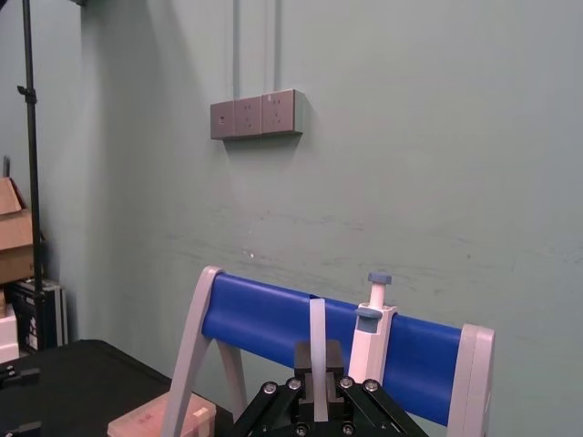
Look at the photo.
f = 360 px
How far does point [93, 393] lie from the point of view of this shot? Report lengths in millimeters. Leave out the unit.
=> 616
How far does point [428, 254] lie from the point of view of this shot? Report lengths in millimeters. Leave out the unit.
=> 641
How far does point [441, 380] lie from the point of view of this shot? Report lengths in millimeters. Leave out the unit.
=> 263
